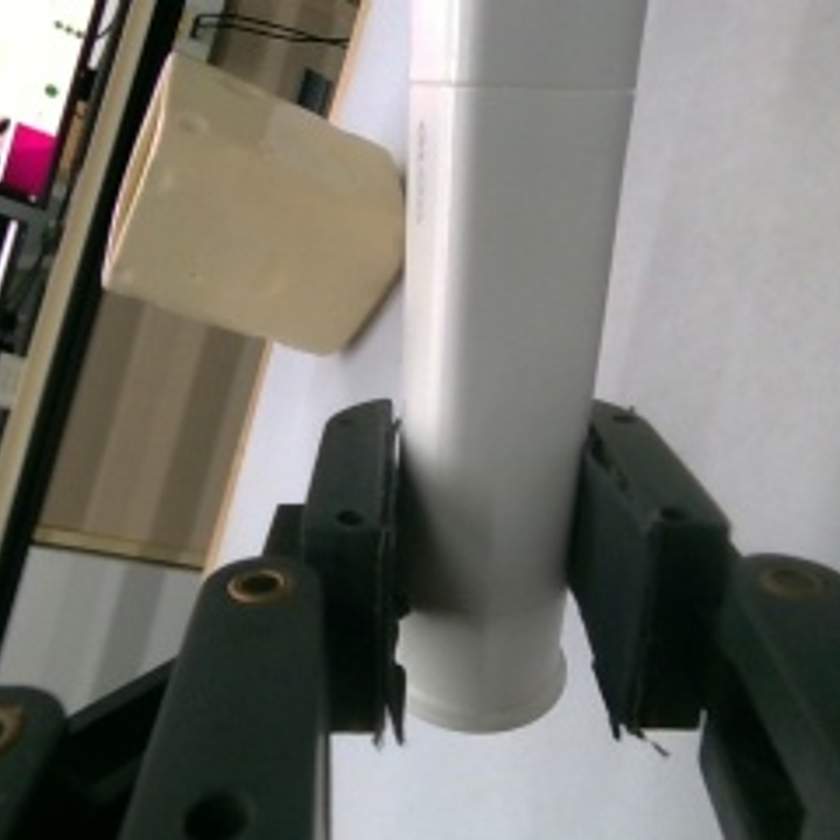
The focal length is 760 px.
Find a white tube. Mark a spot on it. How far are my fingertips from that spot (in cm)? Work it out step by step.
Where the fingertips would meet: at (465, 470), depth ~ 11.4 cm
White tube: at (526, 61), depth ~ 7.3 cm
Ahead = object depth - fingertip depth = 7.3 - 11.4 = -4.1 cm
Right of the fingertips ~ 0.3 cm
Down from the fingertips ~ -4.2 cm
Distance = sqrt(ahead**2 + right**2 + down**2) = sqrt((-4.1)**2 + 0.3**2 + (-4.2)**2) = 5.9 cm
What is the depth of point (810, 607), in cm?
6.6
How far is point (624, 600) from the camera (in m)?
0.079
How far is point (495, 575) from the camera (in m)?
0.092
